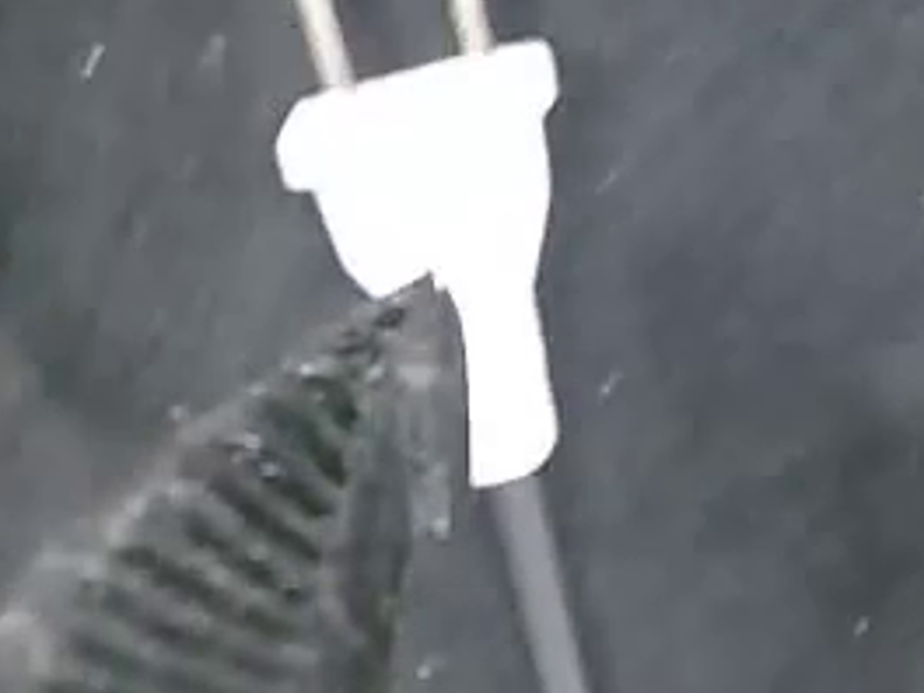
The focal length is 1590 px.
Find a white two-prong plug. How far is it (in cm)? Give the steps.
Location: (421, 166)
Edge pixels: (317, 197), (548, 195)
Size in pixels = √((548 - 317)² + (197 - 195)²) = 231 px
Actual size ≈ 2.1 cm
Distance from the camera = focal length · actual size / size in pixels = 1590 · 2.1 / 231 = 14.5 cm
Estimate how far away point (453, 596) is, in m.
0.158
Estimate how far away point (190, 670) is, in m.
0.087
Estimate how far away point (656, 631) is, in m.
0.161
